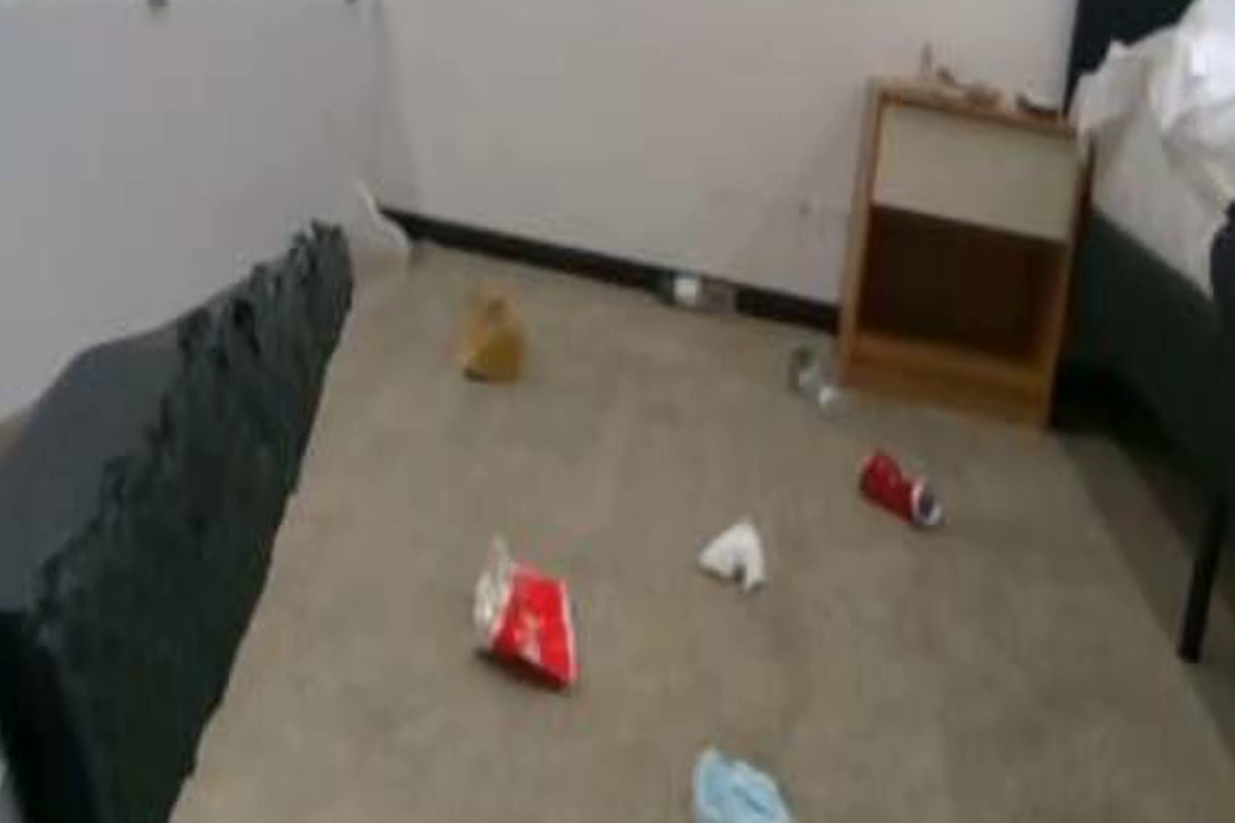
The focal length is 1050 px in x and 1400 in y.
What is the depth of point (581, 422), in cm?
164.8
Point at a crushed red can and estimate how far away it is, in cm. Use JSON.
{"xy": [519, 608], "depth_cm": 108.7}
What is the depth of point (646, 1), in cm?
227.5
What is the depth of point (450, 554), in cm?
124.1
